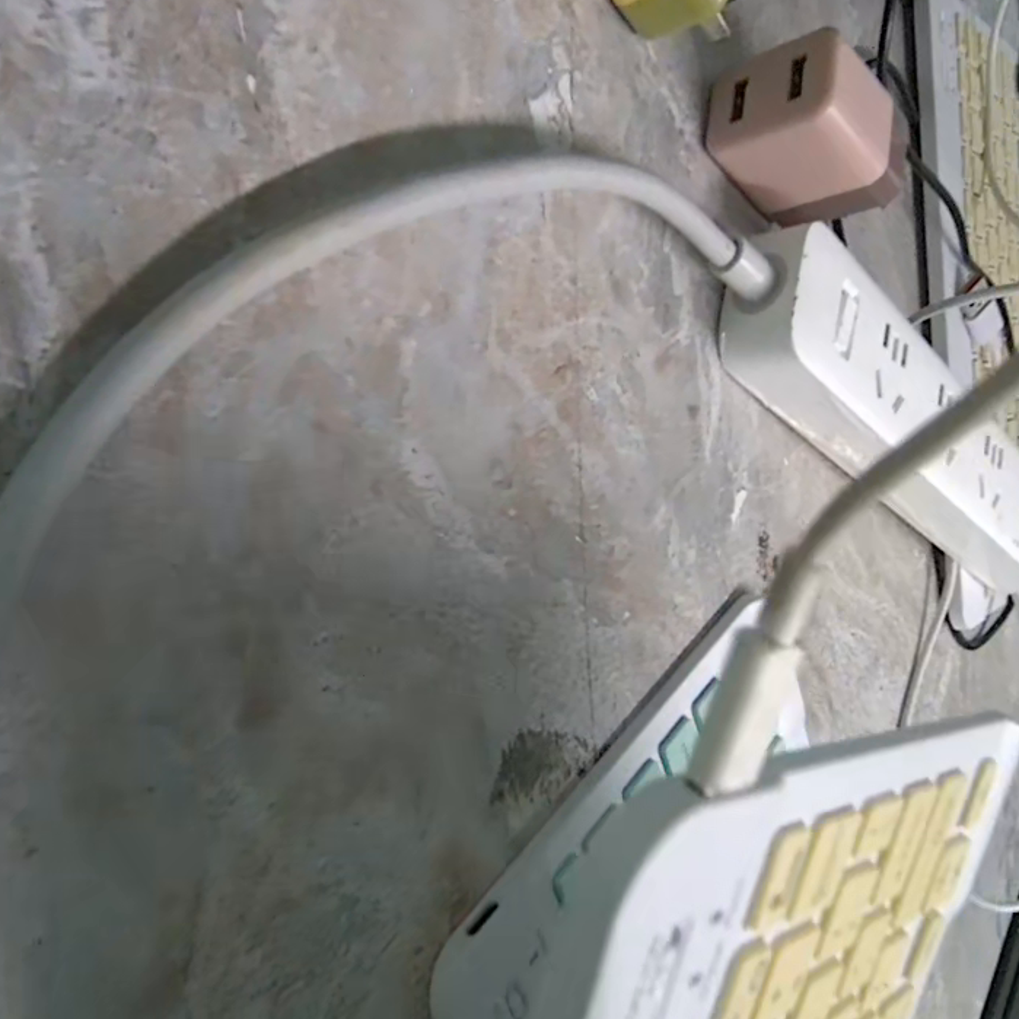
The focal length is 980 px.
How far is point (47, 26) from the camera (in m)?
0.14
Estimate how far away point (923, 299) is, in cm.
39.9
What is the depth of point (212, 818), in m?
0.16
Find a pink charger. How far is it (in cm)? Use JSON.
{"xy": [802, 130], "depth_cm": 25.7}
